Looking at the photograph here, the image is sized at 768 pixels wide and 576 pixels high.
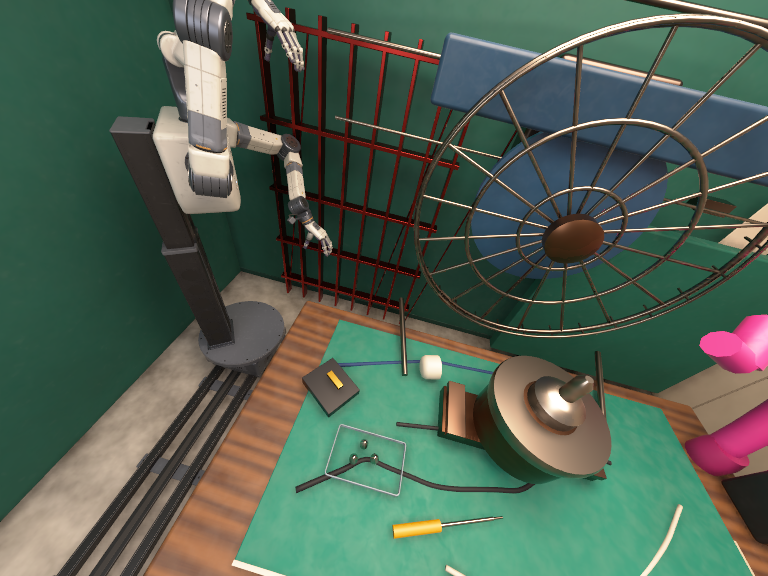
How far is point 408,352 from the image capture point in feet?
3.632

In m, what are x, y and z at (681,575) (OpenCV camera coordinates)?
(0.820, 0.793, 0.742)

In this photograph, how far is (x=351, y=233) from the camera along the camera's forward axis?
5.863 feet

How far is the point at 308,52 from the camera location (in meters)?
1.197

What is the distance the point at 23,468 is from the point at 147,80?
67.24 inches

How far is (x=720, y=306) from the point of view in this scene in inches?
55.50

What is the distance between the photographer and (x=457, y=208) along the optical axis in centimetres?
152.7

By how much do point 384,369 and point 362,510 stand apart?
425mm

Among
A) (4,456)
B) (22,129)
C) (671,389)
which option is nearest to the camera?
(22,129)

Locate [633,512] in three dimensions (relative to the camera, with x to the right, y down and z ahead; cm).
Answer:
(77.1, 69.4, 83.1)

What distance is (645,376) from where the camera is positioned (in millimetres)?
1866

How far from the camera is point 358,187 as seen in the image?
156.5 cm

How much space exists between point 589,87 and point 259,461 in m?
1.356

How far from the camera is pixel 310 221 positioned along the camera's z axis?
1.247 meters

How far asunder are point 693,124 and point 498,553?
1238 mm

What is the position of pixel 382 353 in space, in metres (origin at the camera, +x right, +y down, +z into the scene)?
(-0.006, 0.264, 1.083)

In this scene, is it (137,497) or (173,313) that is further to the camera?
(173,313)

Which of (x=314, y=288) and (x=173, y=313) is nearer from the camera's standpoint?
(x=173, y=313)

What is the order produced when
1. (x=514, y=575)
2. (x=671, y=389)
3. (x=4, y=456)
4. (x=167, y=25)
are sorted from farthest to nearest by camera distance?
(x=671, y=389), (x=167, y=25), (x=4, y=456), (x=514, y=575)

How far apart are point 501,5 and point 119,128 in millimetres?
1339

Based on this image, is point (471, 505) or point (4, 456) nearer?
point (471, 505)

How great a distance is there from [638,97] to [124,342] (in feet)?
7.271

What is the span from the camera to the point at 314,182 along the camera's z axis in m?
1.601
